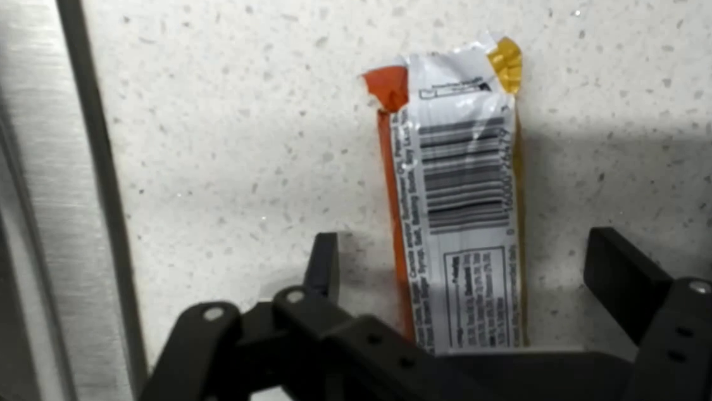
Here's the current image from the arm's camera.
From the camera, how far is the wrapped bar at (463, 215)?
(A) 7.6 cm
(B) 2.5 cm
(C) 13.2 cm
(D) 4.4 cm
C
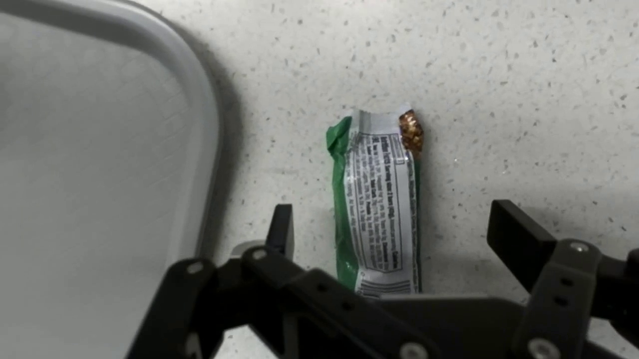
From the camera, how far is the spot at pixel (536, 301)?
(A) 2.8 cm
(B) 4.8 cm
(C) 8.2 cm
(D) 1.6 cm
C
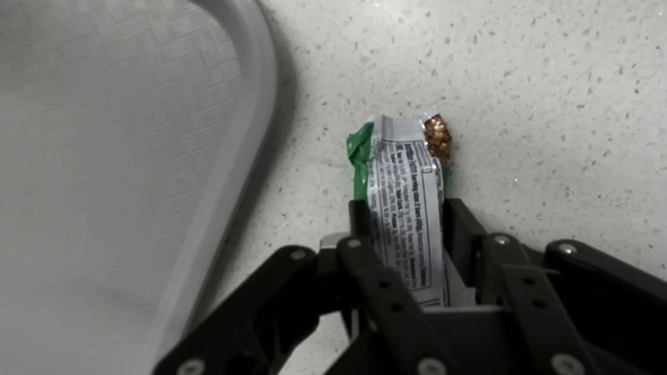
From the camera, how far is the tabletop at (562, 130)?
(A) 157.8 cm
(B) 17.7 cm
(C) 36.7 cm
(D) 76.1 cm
B
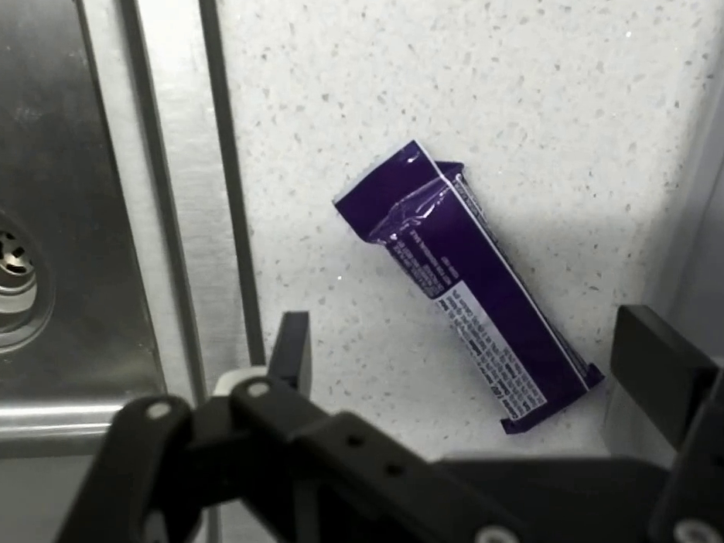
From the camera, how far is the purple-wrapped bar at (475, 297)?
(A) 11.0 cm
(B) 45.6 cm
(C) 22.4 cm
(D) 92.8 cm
C
